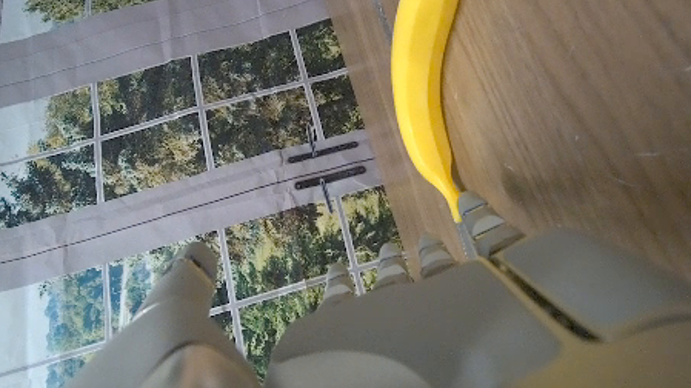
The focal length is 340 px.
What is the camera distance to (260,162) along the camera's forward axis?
0.584m

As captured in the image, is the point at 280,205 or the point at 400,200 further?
the point at 280,205

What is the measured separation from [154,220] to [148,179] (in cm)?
7.2

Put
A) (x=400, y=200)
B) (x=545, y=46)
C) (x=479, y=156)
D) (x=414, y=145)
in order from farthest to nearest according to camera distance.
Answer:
(x=400, y=200), (x=414, y=145), (x=479, y=156), (x=545, y=46)

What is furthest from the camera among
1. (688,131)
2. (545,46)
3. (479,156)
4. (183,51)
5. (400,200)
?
(183,51)

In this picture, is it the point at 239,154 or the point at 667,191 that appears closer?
the point at 667,191

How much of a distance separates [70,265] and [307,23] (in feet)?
1.898

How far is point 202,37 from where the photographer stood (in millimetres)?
664

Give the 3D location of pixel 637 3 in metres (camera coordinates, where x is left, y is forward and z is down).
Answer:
(-0.090, 0.113, -0.054)

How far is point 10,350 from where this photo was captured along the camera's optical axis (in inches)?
19.26

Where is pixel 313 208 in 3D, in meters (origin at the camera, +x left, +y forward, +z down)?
(0.056, 0.565, 0.023)

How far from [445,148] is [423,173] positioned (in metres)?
0.024

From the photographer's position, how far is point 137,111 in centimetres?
61.4

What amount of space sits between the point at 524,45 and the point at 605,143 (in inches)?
2.24

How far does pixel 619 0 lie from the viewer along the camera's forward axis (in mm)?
118

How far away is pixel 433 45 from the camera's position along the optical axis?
0.225m

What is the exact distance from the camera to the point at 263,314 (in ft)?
1.700

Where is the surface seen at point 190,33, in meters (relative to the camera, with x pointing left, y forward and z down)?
(0.313, 0.668, -0.296)

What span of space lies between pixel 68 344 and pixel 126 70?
1.504 ft

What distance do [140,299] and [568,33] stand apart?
597mm

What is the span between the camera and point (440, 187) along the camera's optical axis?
10.77 inches

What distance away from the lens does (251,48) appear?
0.657 m
